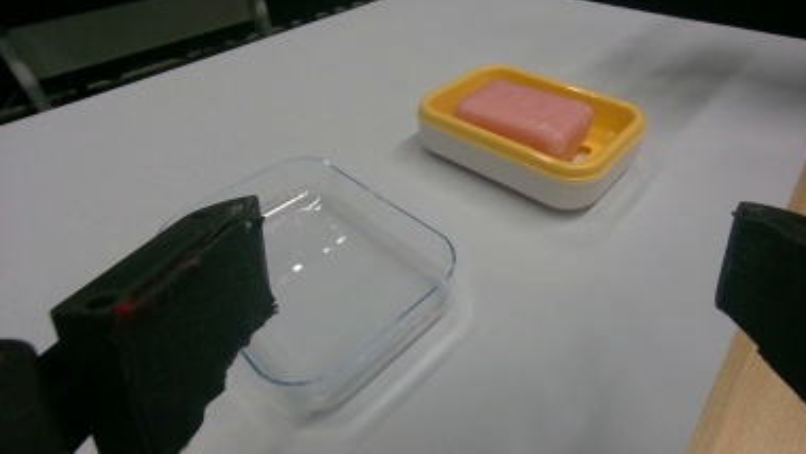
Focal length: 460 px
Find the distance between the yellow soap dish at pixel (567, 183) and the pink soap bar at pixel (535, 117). Roughly 4.9 cm.
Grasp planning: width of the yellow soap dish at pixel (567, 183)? Roughly 13.3 cm.
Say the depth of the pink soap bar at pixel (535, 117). Roughly 27.4 cm.
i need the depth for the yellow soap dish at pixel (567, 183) Roughly 24.9 cm.
